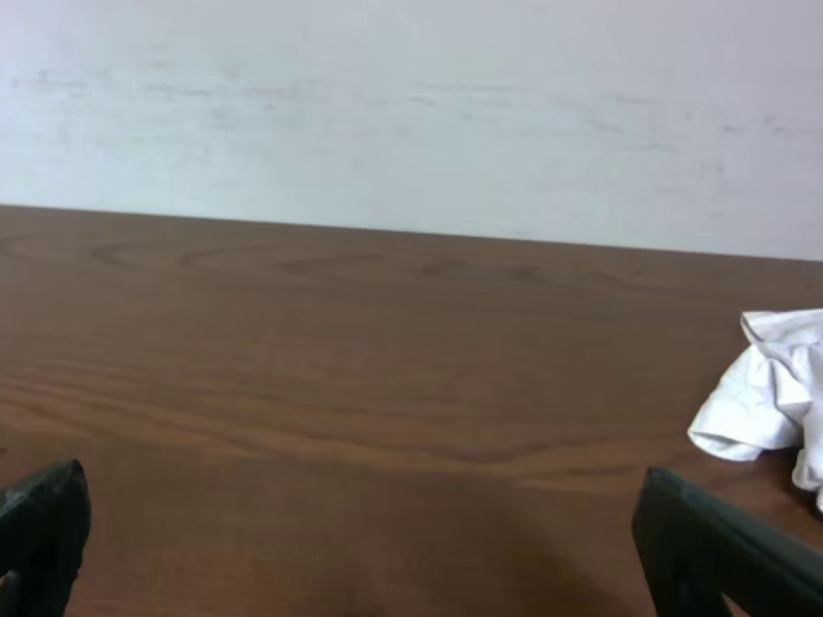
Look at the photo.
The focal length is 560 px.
**what's the forward distance to the white cloth near column 815, row 391 from the fingertips along the approach axis
[cm] No need to be exact.**
around 20 centimetres

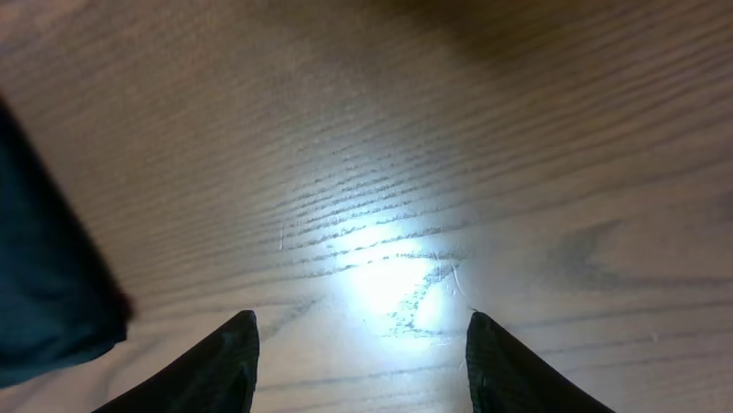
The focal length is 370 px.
**what's the forward distance to the dark fabric near column 64, row 311 from the fingertips along the approach axis
[cm] No need to be exact.**
around 10 centimetres

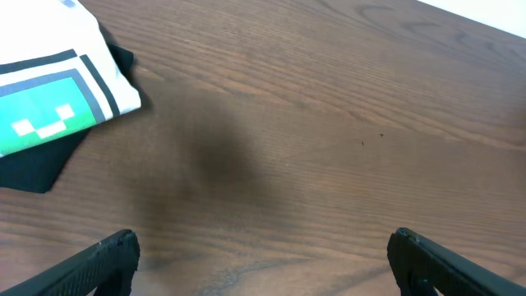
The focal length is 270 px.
**what's the forward distance to the black garment near column 31, row 167 from the fingertips along the approach axis
[cm] No need to be exact.**
around 11 centimetres

